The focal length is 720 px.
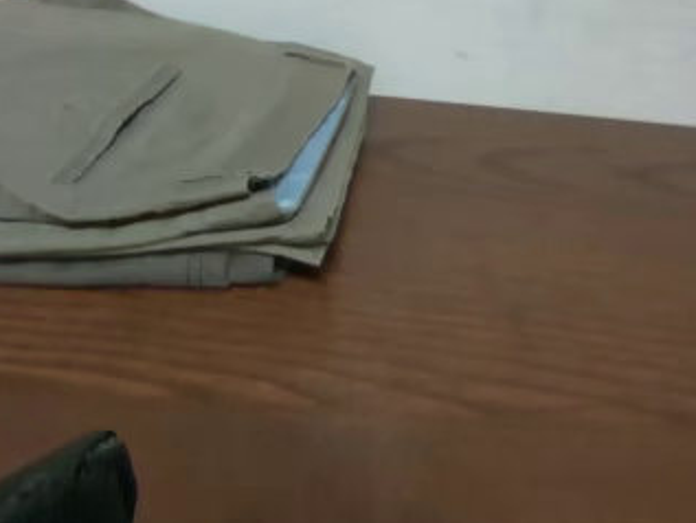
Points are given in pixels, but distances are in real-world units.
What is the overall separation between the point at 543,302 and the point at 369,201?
13.8 centimetres

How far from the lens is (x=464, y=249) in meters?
0.423

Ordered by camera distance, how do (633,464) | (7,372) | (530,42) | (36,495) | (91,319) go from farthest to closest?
(530,42) > (91,319) > (7,372) > (633,464) > (36,495)

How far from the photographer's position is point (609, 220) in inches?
17.73

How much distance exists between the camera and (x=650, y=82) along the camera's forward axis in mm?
557

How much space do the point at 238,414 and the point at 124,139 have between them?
200mm

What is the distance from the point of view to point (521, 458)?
0.300m

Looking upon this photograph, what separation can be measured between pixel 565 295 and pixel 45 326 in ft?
0.864

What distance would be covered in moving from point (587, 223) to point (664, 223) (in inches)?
2.15

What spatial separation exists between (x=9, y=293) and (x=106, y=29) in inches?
8.49

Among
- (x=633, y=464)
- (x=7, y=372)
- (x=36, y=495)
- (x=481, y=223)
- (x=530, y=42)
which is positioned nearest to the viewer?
(x=36, y=495)

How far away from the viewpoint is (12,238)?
1.233 ft

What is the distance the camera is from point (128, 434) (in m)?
0.314

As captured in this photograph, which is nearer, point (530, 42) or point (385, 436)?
point (385, 436)

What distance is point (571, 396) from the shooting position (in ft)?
1.074

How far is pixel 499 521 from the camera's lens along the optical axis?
276mm

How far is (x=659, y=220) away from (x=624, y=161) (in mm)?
85

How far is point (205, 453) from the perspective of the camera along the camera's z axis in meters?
0.305

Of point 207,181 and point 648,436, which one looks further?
point 207,181

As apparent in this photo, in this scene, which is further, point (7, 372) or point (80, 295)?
point (80, 295)

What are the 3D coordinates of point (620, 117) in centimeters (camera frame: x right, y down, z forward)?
(23.4, -12.4, 57.9)

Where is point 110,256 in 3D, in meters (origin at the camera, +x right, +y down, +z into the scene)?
(-0.115, -0.004, 0.380)

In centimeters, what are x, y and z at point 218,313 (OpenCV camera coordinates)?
(-6.3, 2.5, 37.6)
